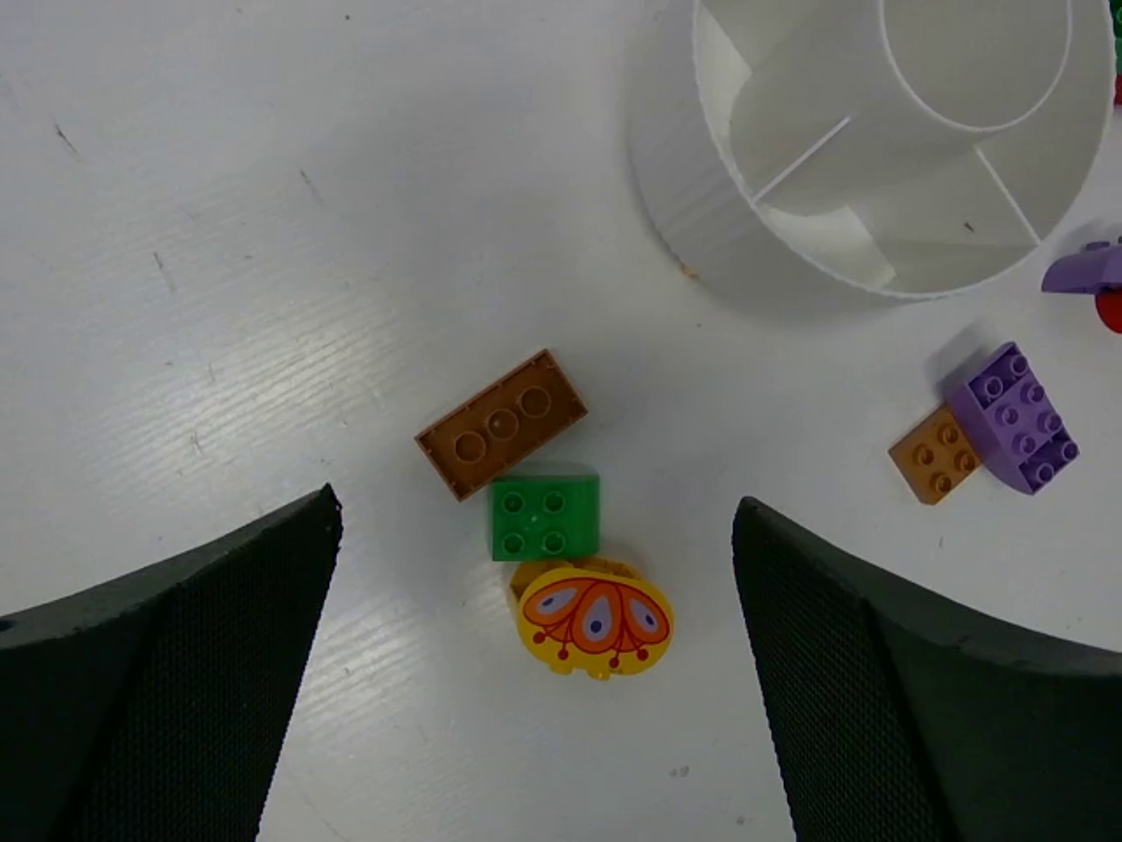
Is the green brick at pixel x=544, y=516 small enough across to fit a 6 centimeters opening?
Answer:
Yes
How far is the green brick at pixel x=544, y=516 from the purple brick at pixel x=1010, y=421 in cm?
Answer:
About 21.1 centimeters
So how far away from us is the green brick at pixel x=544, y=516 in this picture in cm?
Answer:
About 27.2 centimeters
